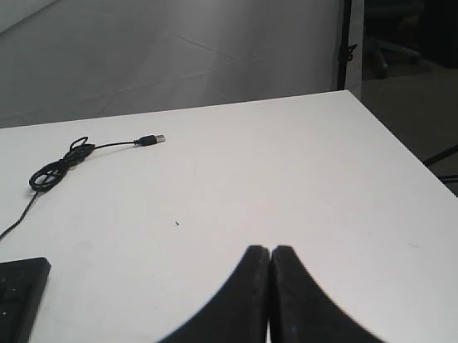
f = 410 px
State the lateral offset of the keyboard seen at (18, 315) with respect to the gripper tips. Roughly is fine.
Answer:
left by 18 cm
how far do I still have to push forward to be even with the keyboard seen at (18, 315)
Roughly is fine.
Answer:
approx. 15 cm
